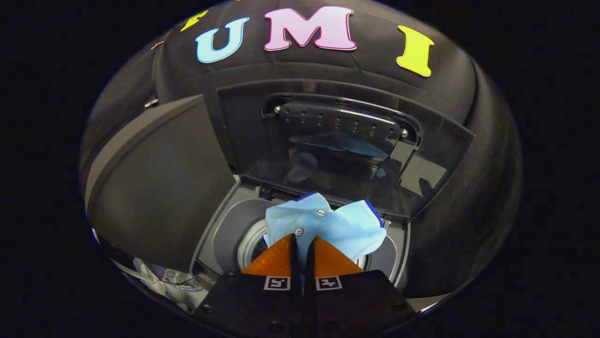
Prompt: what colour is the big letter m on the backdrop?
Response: the letter m is pink.

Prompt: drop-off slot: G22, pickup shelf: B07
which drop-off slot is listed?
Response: slot G22

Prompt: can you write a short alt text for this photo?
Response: a gripper holds a light blue cloth over an open grey machine with a dark lid.

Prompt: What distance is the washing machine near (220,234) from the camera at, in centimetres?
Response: 26.2

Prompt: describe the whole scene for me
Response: a round fisheye view shows a dark gripper with orange fingertips at a light blue cloth, over the opening of a grey machine with its dark lid raised. behind it is a dark backdrop with big colourful letters, and there's some crumpled material off to the lower left.

